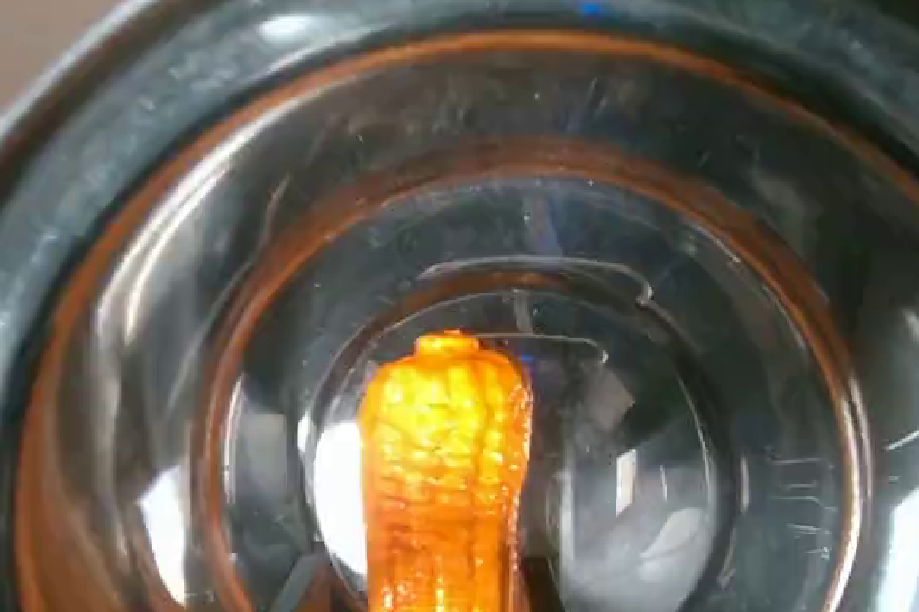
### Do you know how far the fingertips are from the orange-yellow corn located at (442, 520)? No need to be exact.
roughly 0.02 m

